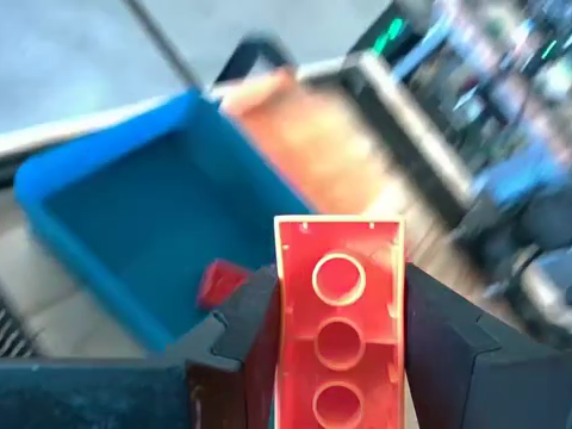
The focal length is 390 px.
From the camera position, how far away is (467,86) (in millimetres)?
2353

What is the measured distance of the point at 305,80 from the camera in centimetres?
58.1

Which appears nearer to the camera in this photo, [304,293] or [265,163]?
[304,293]

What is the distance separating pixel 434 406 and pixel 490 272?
24.58 inches

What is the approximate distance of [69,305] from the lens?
0.941 ft

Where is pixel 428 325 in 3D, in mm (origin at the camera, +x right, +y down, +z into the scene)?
(28, 22, 73)

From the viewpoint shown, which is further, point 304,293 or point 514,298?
point 514,298

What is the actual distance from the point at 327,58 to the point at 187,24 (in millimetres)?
967

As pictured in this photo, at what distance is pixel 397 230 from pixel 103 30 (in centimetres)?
193.6

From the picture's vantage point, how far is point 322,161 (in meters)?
0.51

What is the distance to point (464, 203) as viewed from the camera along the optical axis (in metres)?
0.68

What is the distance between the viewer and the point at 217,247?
37.7 centimetres

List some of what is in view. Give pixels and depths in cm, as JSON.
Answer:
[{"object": "red block", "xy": [337, 312], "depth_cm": 9.6}]

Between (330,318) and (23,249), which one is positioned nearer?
(330,318)

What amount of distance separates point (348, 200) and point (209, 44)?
178.5 cm

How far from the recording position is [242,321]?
0.07 metres

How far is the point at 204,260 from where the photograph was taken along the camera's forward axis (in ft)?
1.19

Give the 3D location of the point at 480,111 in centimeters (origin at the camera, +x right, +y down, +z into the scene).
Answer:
(123.1, -65.0, 237.9)
